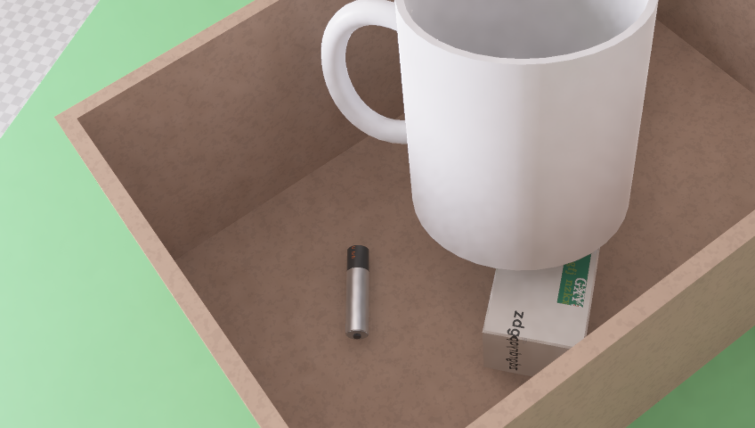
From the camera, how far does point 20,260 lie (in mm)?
469

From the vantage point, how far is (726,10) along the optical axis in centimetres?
45.1

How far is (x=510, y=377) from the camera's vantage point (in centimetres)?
40.4

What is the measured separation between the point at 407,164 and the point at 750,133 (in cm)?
17.0

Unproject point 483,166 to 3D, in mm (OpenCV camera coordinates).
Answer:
(38, -17, 331)

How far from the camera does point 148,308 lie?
446 mm

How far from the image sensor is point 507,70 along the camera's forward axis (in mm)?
298

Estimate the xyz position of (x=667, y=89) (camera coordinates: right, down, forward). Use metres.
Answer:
(0.149, -0.064, 0.476)

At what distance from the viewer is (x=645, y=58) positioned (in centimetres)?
32.1

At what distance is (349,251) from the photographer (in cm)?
43.7

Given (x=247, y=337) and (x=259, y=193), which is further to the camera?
(x=259, y=193)

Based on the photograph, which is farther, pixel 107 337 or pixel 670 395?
pixel 107 337

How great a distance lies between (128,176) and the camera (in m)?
0.40

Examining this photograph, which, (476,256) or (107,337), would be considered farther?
(107,337)

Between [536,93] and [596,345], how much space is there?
0.08m

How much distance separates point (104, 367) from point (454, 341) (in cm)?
16.3

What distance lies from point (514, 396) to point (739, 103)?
0.853ft
